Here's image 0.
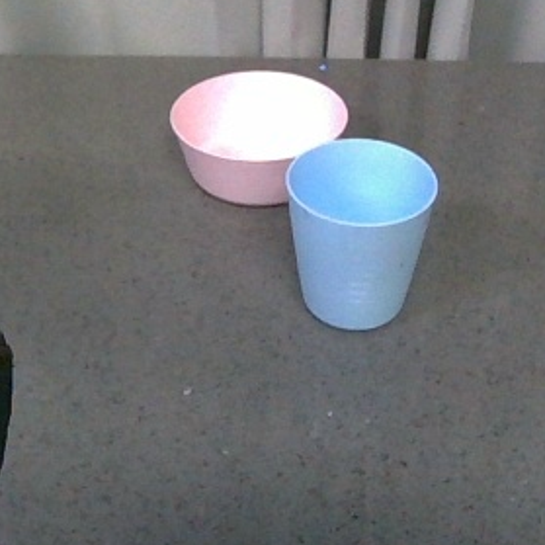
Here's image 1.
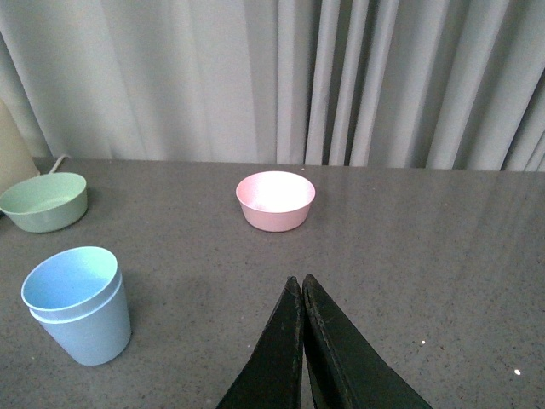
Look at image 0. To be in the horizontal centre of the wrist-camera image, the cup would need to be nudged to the left.
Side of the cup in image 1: left.
